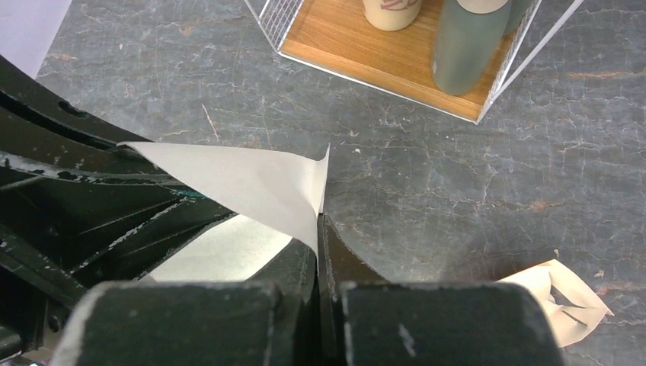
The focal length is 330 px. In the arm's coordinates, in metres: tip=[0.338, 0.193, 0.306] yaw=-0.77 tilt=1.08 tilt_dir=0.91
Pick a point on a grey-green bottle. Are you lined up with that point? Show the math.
Grey-green bottle: at (469, 30)
Going straight down, the gripper lands at: (366, 236)
Error right in the picture ≈ 0.112 m
Error up in the picture ≈ 0.183 m
Picture right, in the arm's axes = (cos(yaw), sin(yaw)) = (cos(-0.77), sin(-0.77)) = (0.718, -0.696)
Picture up, in the arm's axes = (-sin(yaw), cos(yaw)) = (0.696, 0.718)
Move = error right × picture right + error up × picture up = 0.112 × (0.718, -0.696) + 0.183 × (0.696, 0.718) = (0.208, 0.053) m
Target = tip + move = (0.338, 0.193) + (0.208, 0.053) = (0.546, 0.246) m
Distance to move = √(0.208² + 0.053²) = 0.215 m
Lined up (within 0.02 m)? 0.215 ≥ 0.02, so no
